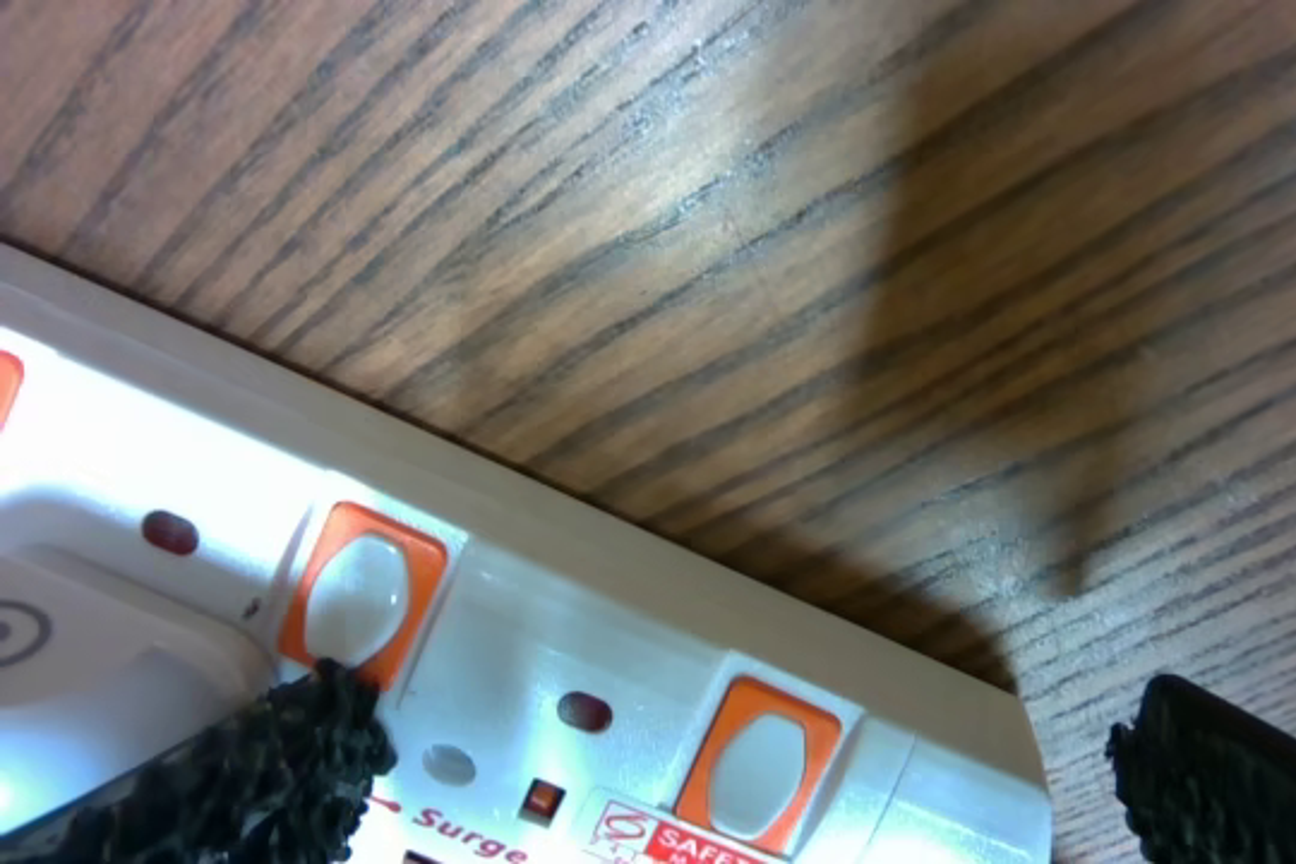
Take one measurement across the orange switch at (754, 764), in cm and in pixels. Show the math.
True size: about 1.6 cm
Opposite edges: (703, 742), (813, 791)
Size in the image = sqrt((813 - 703)^2 + (791 - 742)^2) = 120 px
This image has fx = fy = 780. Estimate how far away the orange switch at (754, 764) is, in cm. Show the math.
Distance = focal length * true size / size in the image = 780 * 1.6 / 120 = 10.4 cm
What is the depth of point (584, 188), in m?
0.097
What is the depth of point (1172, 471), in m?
0.103
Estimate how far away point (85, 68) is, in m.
0.098
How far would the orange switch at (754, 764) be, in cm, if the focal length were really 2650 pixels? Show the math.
Distance = focal length * true size / size in the image = 2650 * 1.6 / 120 = 35.3 cm
